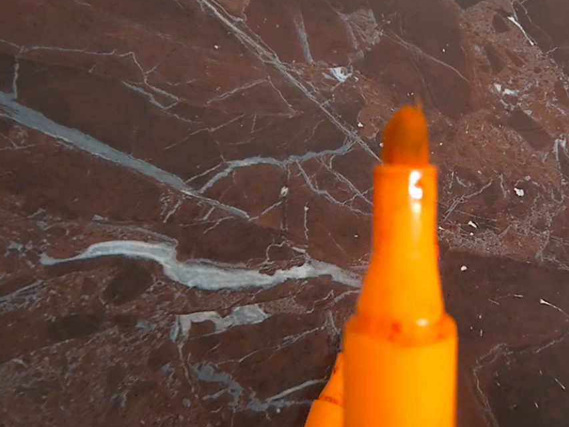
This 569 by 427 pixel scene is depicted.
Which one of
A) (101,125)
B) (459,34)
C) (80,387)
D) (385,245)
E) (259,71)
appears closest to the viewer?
(385,245)

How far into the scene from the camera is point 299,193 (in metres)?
0.224

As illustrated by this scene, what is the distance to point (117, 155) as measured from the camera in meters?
0.222

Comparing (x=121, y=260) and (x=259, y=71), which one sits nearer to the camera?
(x=121, y=260)

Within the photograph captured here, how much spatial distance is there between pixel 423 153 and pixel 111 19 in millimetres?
233

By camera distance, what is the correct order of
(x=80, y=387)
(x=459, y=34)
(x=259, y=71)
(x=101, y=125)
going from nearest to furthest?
1. (x=80, y=387)
2. (x=101, y=125)
3. (x=259, y=71)
4. (x=459, y=34)

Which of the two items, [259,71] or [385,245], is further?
[259,71]

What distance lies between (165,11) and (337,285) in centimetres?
16.1

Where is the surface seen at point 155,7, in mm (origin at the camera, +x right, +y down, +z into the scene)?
(-62, -99, 257)

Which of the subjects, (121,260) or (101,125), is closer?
(121,260)

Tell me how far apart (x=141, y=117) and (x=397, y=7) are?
171 millimetres

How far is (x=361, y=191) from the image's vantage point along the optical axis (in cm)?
22.9

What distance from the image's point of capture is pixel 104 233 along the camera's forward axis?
0.207m

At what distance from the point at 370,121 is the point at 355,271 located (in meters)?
0.084

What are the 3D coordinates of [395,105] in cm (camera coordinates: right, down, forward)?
(6.6, -5.9, 25.4)

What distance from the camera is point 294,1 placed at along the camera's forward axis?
0.274m

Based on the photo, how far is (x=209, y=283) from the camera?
0.666 feet

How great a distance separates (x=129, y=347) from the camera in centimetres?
19.1

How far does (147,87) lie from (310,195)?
0.296 ft

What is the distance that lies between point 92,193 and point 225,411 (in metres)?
0.101

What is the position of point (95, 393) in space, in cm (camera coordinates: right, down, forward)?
(-6.4, 6.1, 18.3)

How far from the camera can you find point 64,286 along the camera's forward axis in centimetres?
19.8

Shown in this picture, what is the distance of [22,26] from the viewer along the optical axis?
24.2 centimetres
